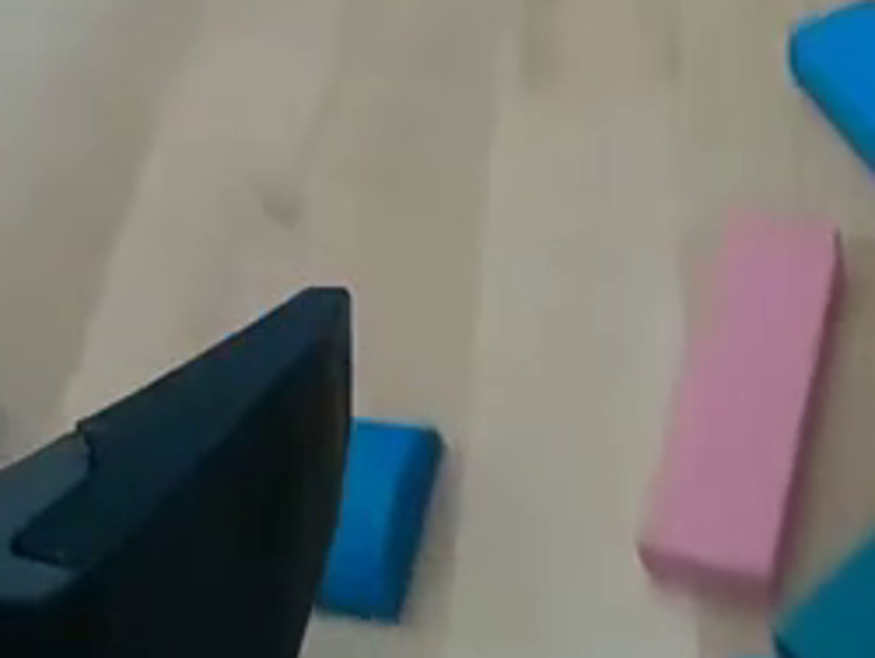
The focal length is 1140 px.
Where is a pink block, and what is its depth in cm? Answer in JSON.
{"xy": [715, 537], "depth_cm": 20.0}
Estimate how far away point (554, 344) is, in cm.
24.6
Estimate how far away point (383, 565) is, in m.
0.21
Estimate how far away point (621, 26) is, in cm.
30.3
